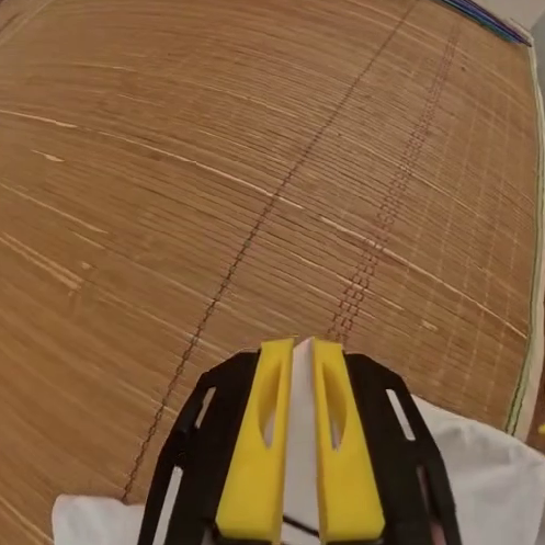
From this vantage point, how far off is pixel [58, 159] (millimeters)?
272
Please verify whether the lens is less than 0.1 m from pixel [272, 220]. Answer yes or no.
No
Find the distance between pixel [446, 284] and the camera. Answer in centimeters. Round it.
24
